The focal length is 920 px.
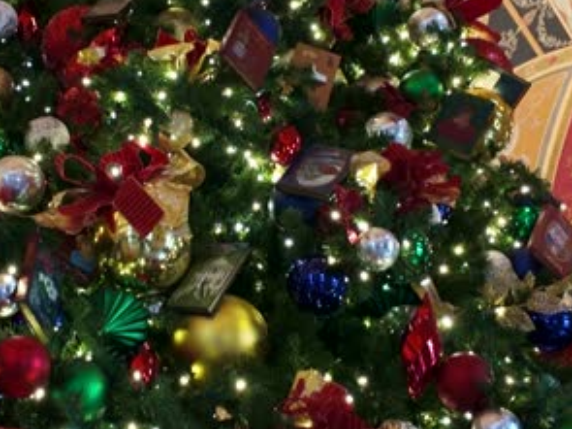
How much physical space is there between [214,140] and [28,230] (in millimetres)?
377

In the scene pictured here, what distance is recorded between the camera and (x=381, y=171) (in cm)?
170

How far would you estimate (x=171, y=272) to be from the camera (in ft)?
4.52

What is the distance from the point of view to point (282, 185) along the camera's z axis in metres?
1.63

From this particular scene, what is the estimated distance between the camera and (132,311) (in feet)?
4.39

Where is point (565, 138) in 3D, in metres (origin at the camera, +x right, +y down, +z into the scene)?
(2.75, -0.76, 9.26)

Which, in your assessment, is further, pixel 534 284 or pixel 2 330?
pixel 534 284

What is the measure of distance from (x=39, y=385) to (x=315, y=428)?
0.36 meters

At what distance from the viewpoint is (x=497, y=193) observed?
6.85 ft

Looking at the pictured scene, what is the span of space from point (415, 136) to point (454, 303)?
1.90 feet

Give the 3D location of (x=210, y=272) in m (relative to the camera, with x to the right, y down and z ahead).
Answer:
(-0.12, 0.09, 1.39)

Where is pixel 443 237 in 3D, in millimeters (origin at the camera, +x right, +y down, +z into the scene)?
(307, 44, 1837)

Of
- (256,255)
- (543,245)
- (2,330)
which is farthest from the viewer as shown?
(543,245)

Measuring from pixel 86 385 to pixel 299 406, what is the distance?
282 millimetres

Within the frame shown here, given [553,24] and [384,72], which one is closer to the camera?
[384,72]

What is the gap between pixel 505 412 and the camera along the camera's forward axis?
4.50ft

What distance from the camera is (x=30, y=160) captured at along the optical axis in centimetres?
140

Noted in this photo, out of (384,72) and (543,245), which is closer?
(543,245)

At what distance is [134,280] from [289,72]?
0.65 metres

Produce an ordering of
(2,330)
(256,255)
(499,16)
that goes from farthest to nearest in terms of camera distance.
(499,16)
(256,255)
(2,330)

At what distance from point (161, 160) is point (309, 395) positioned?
421 mm

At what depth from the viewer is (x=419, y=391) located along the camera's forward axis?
144 centimetres

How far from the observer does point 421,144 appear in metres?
2.13
